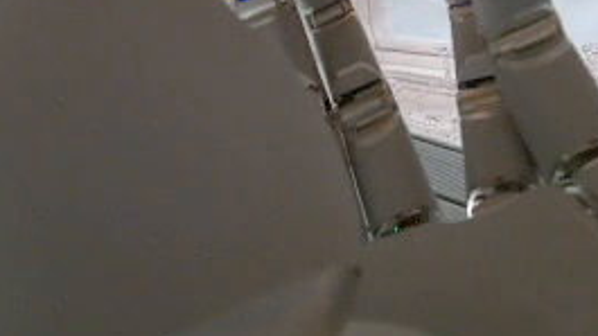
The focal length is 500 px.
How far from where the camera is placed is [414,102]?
639mm

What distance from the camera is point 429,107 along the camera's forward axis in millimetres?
628

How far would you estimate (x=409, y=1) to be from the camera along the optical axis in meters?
0.53

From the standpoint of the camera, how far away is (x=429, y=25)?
1.749ft

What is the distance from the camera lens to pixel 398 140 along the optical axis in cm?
13.7

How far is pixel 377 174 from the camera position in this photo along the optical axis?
135 millimetres
